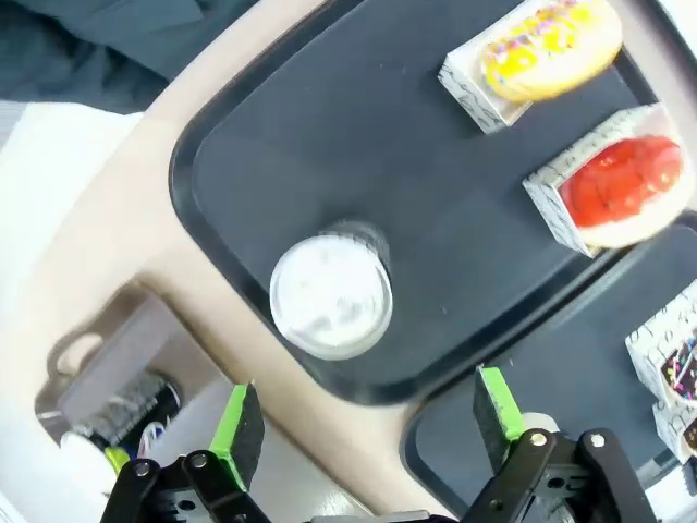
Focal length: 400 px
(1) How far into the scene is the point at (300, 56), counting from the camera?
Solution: 0.243 metres
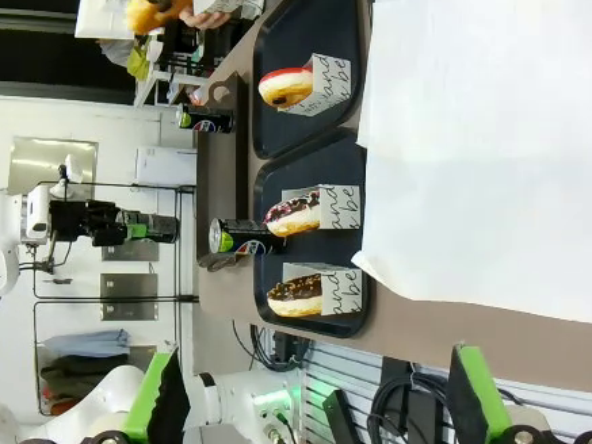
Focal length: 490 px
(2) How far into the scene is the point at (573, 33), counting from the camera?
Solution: 0.311 metres
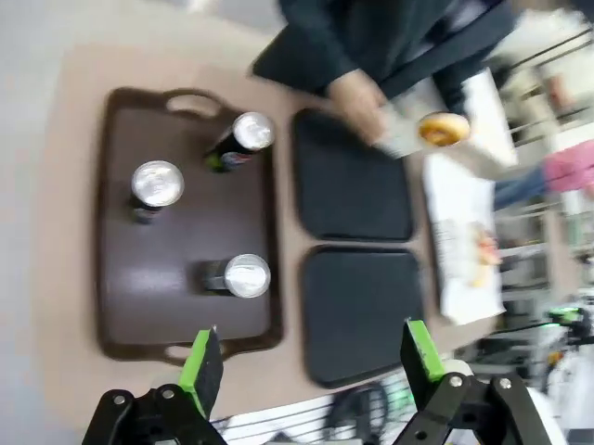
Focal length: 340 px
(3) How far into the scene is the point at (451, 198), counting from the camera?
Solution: 0.843 metres
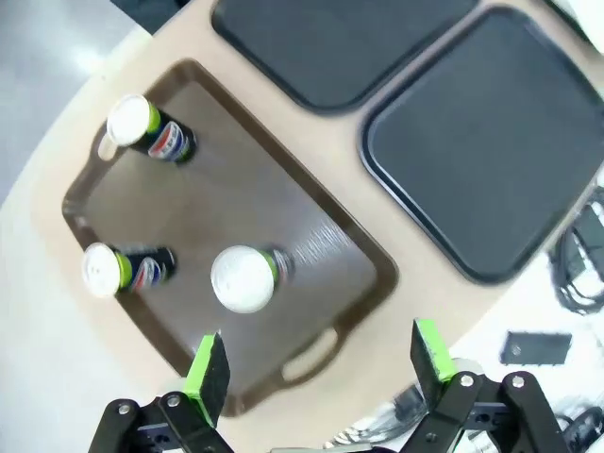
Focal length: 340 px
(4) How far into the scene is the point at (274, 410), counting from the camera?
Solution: 0.396 metres
